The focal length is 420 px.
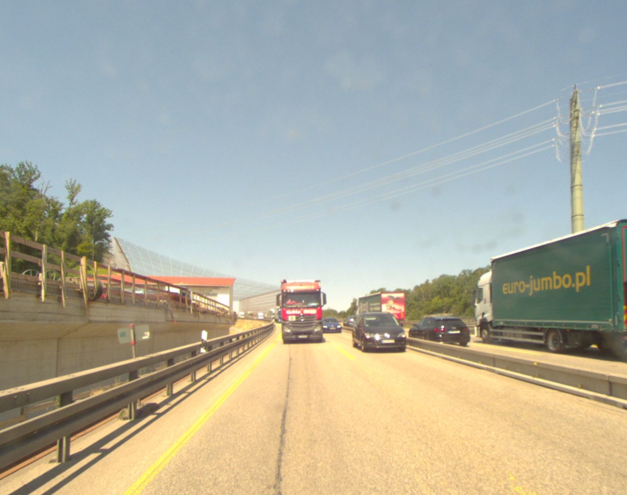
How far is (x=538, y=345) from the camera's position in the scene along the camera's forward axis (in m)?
15.5

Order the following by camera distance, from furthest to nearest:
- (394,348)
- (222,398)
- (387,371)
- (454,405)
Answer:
(394,348) > (387,371) > (222,398) > (454,405)

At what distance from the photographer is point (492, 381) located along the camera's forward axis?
985 centimetres

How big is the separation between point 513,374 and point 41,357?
1437cm

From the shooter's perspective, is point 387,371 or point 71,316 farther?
point 71,316

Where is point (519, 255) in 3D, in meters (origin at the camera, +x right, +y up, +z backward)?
(8.25, -0.42, -17.12)

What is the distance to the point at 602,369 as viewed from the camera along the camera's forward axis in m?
11.3

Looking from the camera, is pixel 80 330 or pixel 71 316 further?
pixel 80 330

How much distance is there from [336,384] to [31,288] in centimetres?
907

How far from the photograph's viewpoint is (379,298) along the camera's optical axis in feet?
148

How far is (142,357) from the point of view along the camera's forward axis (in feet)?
74.5

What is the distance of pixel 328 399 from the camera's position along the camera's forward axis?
8.12 m

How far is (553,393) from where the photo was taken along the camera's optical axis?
25.4ft

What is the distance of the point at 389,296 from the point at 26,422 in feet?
134

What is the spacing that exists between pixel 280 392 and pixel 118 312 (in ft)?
37.5

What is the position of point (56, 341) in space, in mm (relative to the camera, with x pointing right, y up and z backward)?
(-9163, -3387, -14269)

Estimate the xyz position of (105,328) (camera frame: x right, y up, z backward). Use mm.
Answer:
(-8473, -3344, -16449)

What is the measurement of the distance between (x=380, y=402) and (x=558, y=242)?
10.4 meters

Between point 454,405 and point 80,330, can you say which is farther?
point 80,330

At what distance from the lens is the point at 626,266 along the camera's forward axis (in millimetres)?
11531

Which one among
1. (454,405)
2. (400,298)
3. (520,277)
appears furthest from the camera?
(400,298)

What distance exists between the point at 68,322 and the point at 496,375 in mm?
13113

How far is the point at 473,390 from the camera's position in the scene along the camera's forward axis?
8726 millimetres
